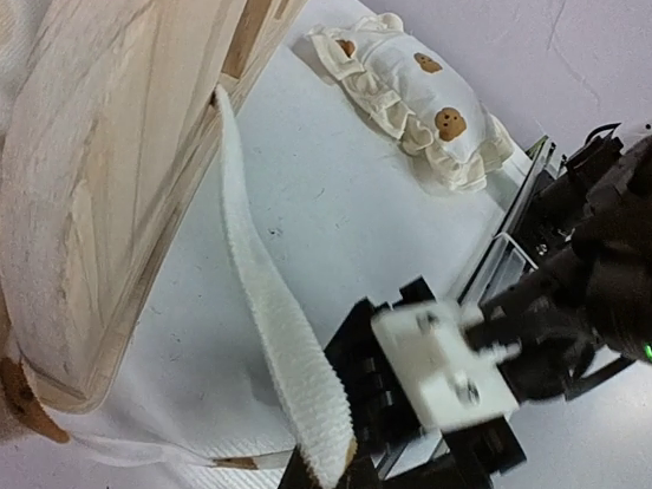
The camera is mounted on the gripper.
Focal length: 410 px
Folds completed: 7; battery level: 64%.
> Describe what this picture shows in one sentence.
A black and white robot gripper is next to a strip of white fabric on a white surface, with a pale wooden object and a small ruffled cushion nearby.
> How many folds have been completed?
7 folds have been completed.
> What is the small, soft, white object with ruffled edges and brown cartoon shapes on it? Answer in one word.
Pillow
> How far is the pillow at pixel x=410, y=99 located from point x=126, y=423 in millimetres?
Approximately 378 millimeters.
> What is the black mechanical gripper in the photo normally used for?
It is used for grasping and moving objects.
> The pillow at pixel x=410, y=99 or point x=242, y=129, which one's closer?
Point x=242, y=129.
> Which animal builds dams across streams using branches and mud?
The beaver
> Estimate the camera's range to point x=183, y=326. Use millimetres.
Approximately 229 millimeters.
